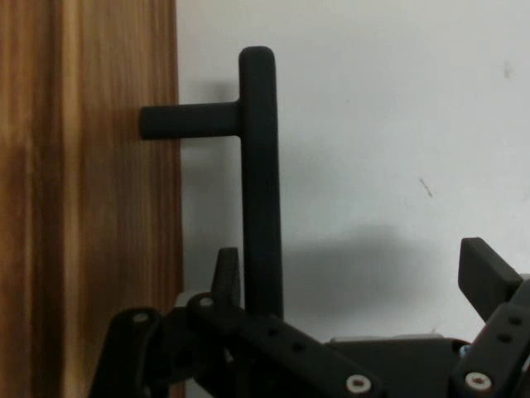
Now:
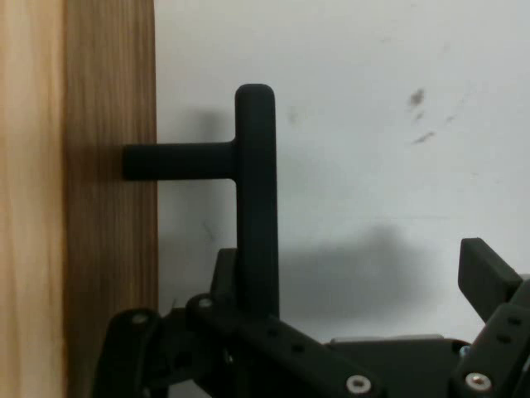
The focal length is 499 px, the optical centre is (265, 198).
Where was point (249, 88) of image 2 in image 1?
moved
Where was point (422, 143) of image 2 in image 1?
out of view
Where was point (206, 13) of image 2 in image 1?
out of view
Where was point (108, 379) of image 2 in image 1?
on the gripper
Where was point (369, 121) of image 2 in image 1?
out of view
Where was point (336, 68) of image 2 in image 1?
out of view
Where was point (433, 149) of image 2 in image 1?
out of view
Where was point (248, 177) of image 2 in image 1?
moved
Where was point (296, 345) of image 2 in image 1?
on the gripper
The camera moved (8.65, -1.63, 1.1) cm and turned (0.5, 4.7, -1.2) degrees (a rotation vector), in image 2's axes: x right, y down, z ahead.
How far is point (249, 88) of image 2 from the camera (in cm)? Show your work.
Same point in image 1: it moved, so can't triangulate
Depth ≈ 17.7 cm
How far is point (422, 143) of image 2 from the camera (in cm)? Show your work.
Same point in image 1: out of view, so can't triangulate
Depth ≈ 24.4 cm
